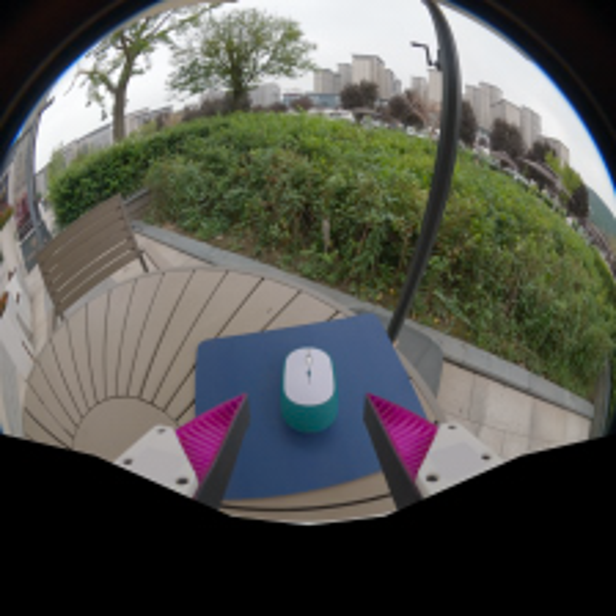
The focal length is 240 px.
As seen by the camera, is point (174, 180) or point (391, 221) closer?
point (391, 221)

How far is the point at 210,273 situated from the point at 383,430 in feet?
1.27

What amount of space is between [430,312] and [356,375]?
1276 mm

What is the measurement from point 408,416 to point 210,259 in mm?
1772

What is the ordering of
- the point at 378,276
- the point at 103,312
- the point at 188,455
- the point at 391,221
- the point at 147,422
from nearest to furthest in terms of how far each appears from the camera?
the point at 188,455
the point at 147,422
the point at 103,312
the point at 391,221
the point at 378,276

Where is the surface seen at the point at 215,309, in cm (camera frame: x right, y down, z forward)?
(-13.9, 0.3, 34.4)

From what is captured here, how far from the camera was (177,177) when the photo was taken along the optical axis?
1752 millimetres

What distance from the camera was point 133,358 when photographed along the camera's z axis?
27.1 cm

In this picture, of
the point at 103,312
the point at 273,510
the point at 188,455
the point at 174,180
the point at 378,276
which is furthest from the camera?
the point at 174,180

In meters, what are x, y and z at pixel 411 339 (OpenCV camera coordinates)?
(0.517, 0.163, 1.129)

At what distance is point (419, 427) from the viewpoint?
10.2cm

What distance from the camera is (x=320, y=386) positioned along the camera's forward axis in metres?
0.22

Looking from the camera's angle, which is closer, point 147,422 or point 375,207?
point 147,422

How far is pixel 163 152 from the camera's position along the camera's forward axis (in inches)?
87.72

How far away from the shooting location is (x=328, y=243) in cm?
146.9

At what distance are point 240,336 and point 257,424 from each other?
12.0cm

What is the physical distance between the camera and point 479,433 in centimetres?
84.9

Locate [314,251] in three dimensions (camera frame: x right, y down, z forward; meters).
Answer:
(0.041, -0.356, 1.518)

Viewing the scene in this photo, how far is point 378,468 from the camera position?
0.19 metres

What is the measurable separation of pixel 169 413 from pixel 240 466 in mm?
106

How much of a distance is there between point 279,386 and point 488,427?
126.7 cm

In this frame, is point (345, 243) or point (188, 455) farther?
point (345, 243)

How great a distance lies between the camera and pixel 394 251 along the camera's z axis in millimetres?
1314
